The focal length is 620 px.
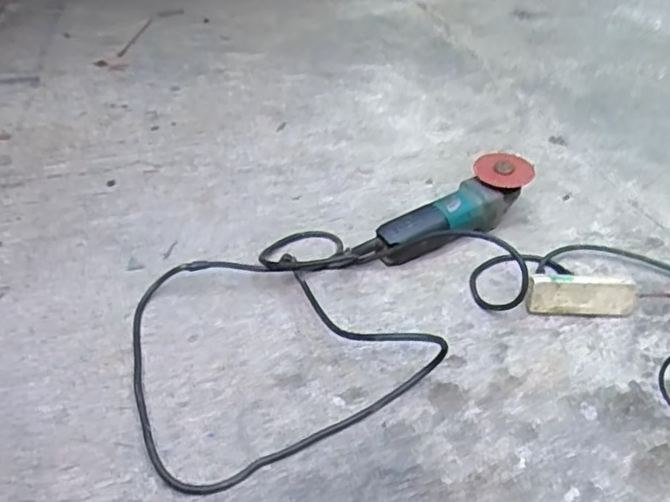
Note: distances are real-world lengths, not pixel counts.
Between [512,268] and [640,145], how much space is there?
0.53m

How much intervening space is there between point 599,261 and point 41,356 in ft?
2.58

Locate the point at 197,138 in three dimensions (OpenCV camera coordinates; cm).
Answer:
(-26.1, -21.4, 118.2)

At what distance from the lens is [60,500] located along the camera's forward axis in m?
0.61

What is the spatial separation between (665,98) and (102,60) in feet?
4.25

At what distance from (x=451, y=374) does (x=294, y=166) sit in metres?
0.52

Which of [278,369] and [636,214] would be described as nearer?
[278,369]

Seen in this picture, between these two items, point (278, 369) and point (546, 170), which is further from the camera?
point (546, 170)

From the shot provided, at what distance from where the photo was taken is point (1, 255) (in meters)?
0.91

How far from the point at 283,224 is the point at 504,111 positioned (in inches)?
25.01

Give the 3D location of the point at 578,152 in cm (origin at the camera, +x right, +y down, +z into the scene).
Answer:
(48.4, -19.7, 123.6)

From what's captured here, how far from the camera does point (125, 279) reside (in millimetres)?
868

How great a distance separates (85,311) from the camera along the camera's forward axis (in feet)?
2.68

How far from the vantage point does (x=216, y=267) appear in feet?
2.78

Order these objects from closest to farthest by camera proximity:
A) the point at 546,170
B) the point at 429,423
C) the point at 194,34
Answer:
the point at 429,423
the point at 546,170
the point at 194,34

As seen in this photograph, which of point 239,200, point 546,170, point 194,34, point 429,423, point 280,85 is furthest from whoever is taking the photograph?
point 194,34

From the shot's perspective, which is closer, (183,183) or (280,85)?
(183,183)

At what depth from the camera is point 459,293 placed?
877mm

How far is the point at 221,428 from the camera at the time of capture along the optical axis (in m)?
0.68

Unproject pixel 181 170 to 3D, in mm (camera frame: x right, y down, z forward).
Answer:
(-270, -141, 1093)

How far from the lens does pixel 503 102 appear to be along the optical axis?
4.572 ft

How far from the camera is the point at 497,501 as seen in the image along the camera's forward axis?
62.1cm

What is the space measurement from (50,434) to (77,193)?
47.2 centimetres
